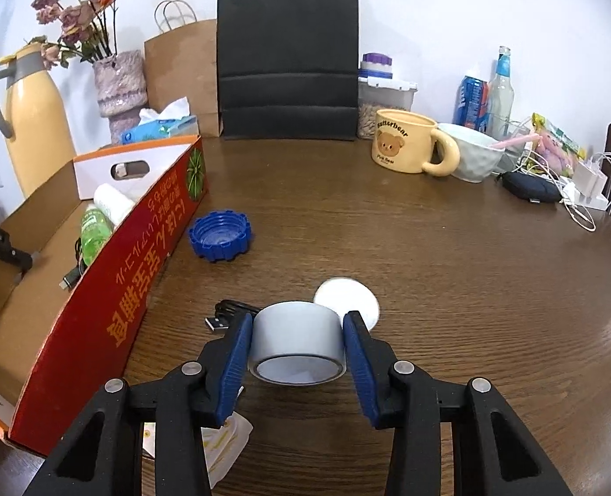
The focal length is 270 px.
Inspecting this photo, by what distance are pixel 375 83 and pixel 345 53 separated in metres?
0.074

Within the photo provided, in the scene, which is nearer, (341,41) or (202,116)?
(341,41)

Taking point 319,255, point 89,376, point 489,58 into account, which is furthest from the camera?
point 489,58

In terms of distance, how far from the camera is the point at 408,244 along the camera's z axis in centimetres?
23.7

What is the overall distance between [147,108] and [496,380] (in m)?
0.754

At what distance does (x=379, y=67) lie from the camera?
38.4 cm

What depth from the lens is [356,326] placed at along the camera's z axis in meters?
0.101

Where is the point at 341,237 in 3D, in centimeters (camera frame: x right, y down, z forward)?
(3.3, -1.0, 24.5)

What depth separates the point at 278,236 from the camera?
244mm

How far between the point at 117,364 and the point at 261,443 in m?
0.100

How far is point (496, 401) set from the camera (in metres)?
0.055

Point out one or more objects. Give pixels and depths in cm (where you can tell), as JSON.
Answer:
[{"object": "white round lid", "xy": [358, 300]}, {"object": "grey tape roll", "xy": [296, 344], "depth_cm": 9.7}, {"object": "brown table", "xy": [433, 278], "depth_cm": 20.5}, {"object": "yellow thermos", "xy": [37, 124]}, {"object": "USB plug", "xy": [217, 322], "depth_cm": 16.9}, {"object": "open cardboard box", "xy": [138, 287], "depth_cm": 16.4}]

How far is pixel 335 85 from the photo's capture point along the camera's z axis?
408mm

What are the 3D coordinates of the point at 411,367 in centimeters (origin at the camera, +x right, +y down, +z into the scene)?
(3.3, 3.8, 7.4)

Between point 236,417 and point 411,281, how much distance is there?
162 mm

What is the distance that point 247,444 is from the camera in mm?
111

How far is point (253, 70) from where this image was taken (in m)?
0.398

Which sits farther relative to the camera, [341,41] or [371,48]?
[371,48]
